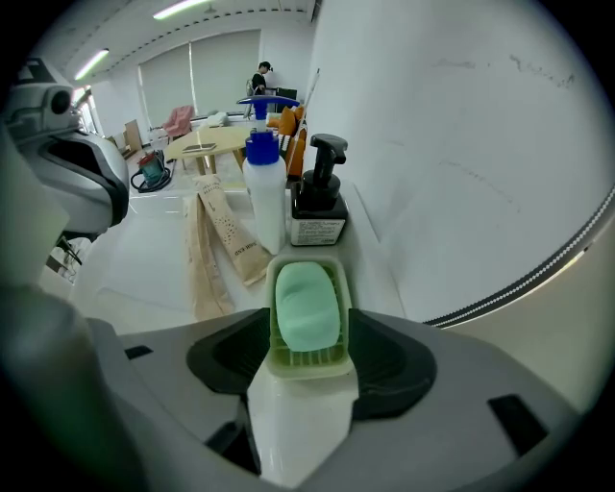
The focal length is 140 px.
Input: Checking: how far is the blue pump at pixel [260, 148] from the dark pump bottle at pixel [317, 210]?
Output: approx 88 mm
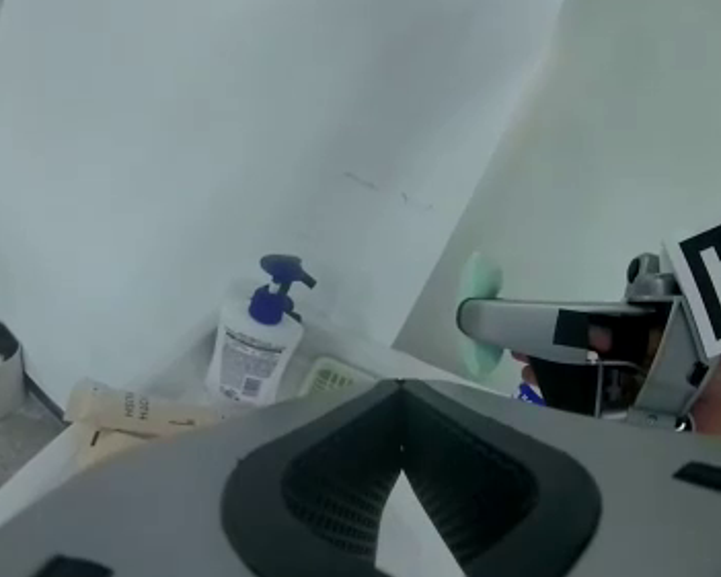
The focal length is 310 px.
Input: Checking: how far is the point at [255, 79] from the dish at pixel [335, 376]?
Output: approx 393 mm
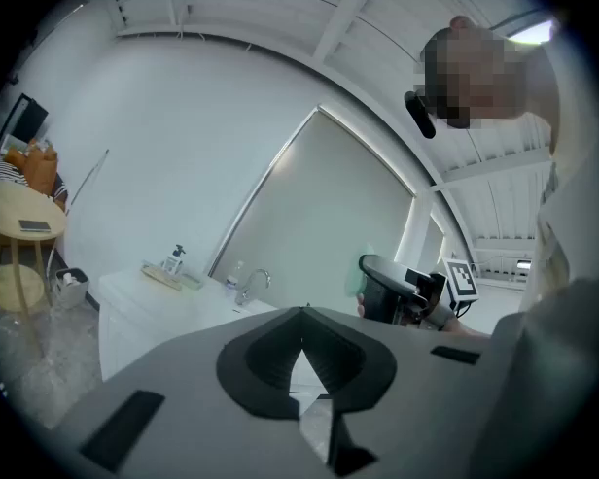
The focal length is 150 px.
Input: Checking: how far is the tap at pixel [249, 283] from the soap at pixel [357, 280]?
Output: approx 754 mm
